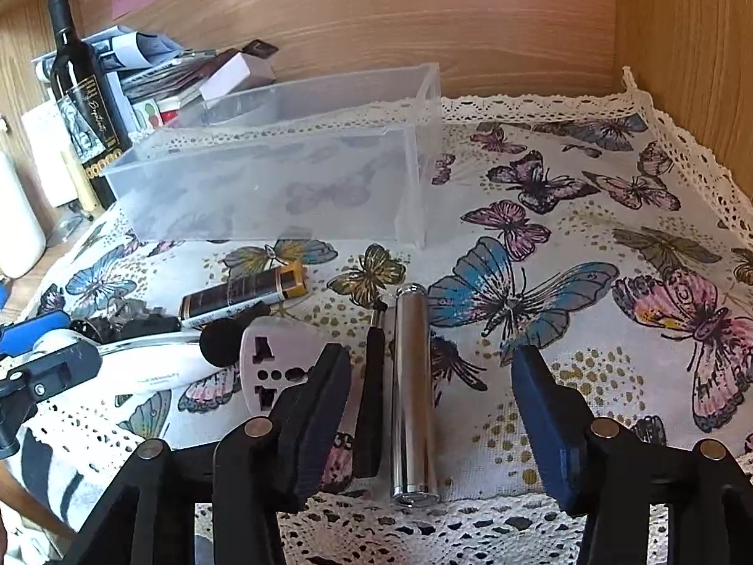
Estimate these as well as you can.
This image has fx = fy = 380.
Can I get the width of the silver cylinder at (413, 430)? Around 0.6 inches.
